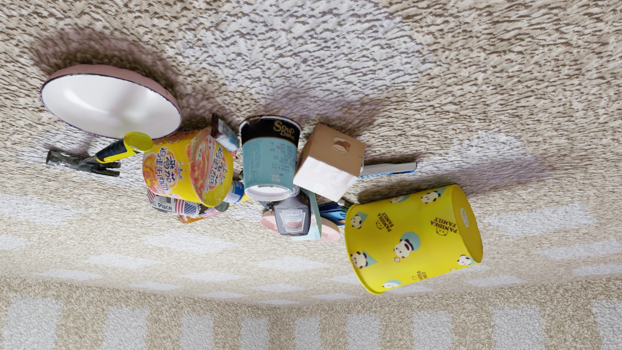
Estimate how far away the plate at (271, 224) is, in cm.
123.0
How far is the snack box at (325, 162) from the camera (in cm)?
77.7
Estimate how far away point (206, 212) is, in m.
1.062
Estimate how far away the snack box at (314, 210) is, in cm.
105.1
